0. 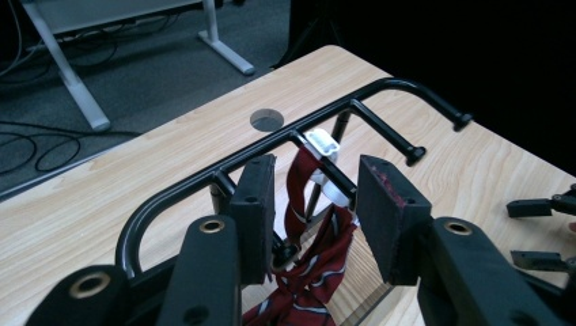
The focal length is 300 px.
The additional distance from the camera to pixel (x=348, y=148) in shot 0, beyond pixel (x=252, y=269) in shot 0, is 0.327 meters.
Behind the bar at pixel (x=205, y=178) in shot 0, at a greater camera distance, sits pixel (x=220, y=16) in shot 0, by 1.827 meters.
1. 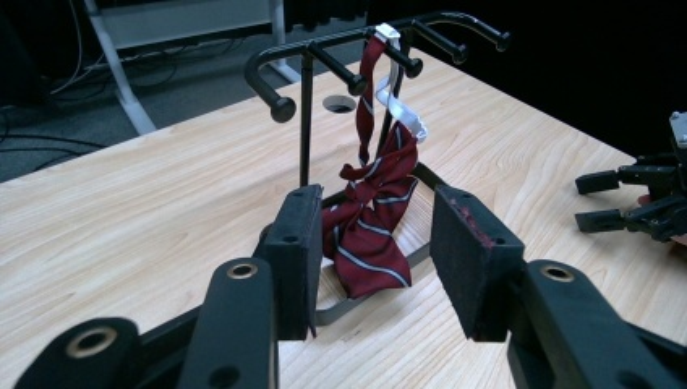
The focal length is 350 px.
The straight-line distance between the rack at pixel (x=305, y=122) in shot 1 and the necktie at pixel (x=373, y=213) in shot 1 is 0.097 meters.
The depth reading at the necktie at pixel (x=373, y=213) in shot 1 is 0.302 meters.
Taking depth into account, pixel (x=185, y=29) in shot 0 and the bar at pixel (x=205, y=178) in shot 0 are 1.959 meters apart.
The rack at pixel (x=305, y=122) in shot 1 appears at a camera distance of 0.260 meters.
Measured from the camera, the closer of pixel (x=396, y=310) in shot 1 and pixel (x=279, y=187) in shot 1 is pixel (x=396, y=310) in shot 1.
